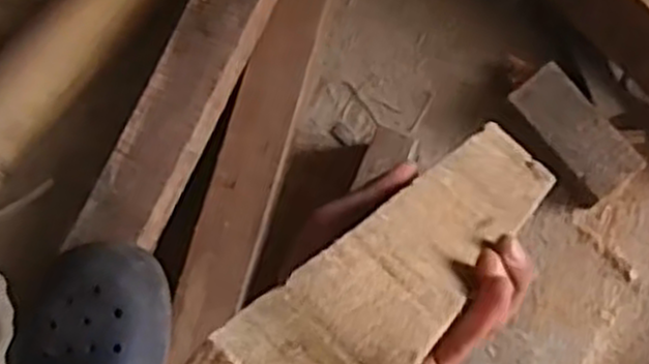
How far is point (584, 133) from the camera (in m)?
0.755
